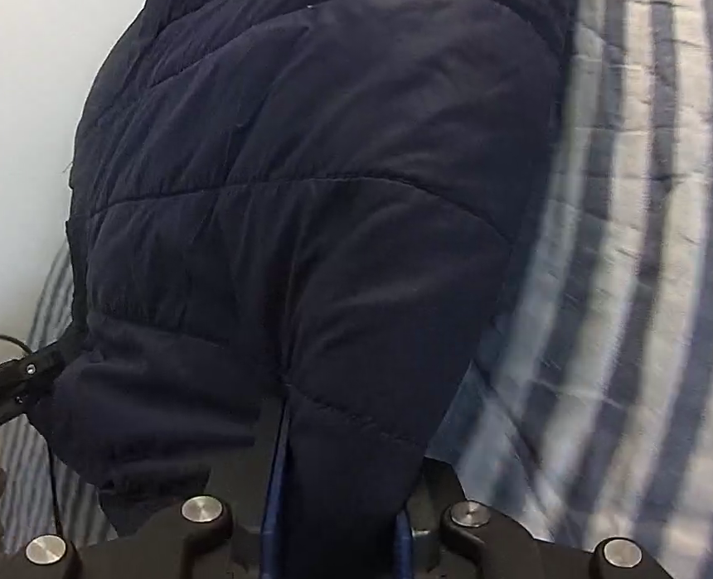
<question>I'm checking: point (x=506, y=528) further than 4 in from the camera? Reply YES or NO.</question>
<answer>NO</answer>
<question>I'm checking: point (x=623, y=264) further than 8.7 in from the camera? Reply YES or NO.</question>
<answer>NO</answer>
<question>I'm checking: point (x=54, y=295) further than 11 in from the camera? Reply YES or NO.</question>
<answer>YES</answer>
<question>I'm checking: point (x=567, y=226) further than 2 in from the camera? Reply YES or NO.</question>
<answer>YES</answer>
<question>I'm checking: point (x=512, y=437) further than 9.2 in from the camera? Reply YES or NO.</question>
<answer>NO</answer>
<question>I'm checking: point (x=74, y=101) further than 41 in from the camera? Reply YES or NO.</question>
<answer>NO</answer>
